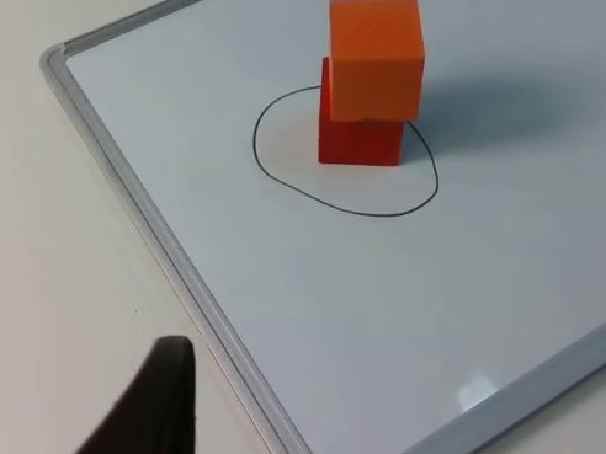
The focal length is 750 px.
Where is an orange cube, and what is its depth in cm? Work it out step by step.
Location: (376, 32)
Edges: (330, 59), (423, 59)
Size in the image = 423 − 330 = 93 px
Physical size ≈ 4.9 cm
Depth = focal length × physical size ÷ size in the image = 750 × 4.9 ÷ 93 = 39.5 cm
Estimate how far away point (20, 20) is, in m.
0.63
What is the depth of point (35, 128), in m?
0.55
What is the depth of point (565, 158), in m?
0.48
